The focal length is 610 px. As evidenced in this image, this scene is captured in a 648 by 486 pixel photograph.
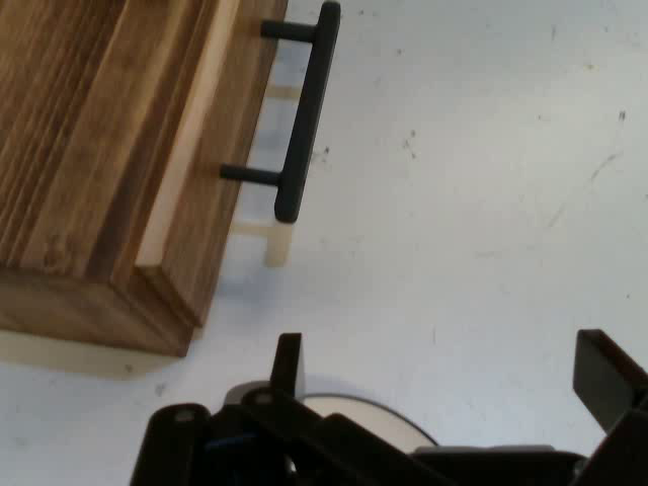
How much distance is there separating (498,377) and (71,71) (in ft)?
1.06

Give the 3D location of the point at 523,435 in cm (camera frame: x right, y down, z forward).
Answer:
(12.4, 12.1, 38.6)

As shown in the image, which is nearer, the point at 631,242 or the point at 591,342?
the point at 591,342

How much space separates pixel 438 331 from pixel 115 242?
220mm

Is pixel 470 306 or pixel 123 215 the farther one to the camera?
pixel 470 306

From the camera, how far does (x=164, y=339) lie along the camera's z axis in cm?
38.5

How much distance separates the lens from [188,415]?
122 mm

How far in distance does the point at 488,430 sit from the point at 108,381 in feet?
0.82

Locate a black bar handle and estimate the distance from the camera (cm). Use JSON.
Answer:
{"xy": [305, 112], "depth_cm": 41.6}

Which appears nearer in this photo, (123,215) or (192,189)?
(123,215)

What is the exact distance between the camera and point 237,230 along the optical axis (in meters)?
0.46

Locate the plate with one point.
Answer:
[349, 410]

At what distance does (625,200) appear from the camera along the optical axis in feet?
1.49

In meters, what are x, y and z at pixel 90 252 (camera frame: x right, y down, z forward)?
(-0.117, 0.005, 0.307)

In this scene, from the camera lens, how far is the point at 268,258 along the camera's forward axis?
0.45 meters

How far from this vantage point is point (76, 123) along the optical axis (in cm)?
33.7

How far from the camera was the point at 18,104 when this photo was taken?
0.34 meters

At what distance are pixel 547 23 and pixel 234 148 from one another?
11.72 inches

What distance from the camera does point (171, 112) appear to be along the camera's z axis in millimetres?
348
